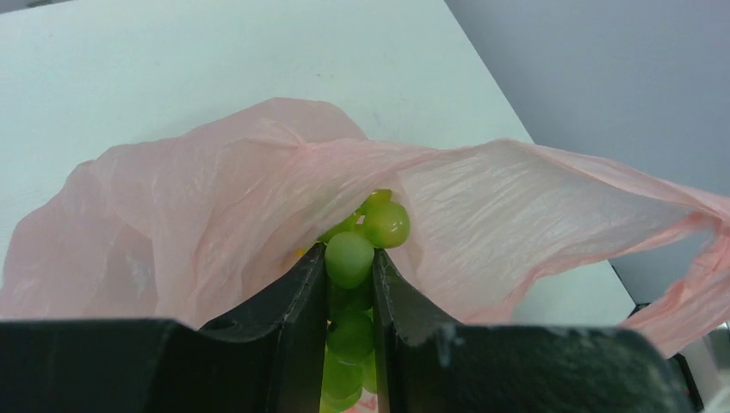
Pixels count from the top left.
In terms of distance to the camera, between the spot at pixel x=190, y=63 and the spot at pixel x=410, y=107 the larger belongs to the spot at pixel x=410, y=107.
The photo places the spot at pixel x=194, y=40 at a depth of 0.415 m.
From the viewpoint of this photo, the spot at pixel x=205, y=52 is 0.416 m away.
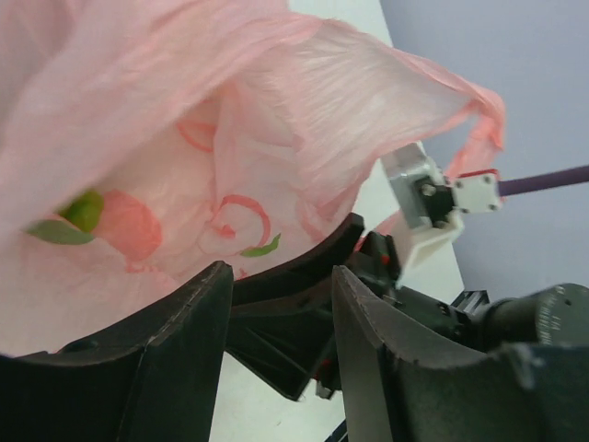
In terms of distance to the camera, between the spot at pixel x=21, y=340 and the spot at pixel x=210, y=269 the larger belongs to the spot at pixel x=21, y=340.
The photo places the spot at pixel x=317, y=319 at a depth of 0.225 m.
From the viewpoint of this photo, the spot at pixel x=116, y=33 is 0.189 m away.
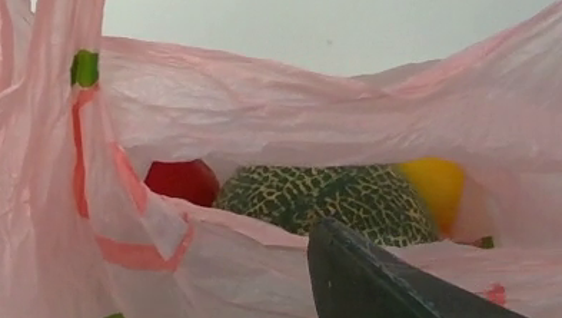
In terms of distance to the camera, between the spot at pixel x=368, y=311 and the spot at pixel x=186, y=252 the larger belongs to the spot at pixel x=186, y=252.
The photo places the spot at pixel x=263, y=297 at a depth of 0.202 m.
From the viewpoint of this photo, the spot at pixel x=456, y=75 is 0.215 m away.
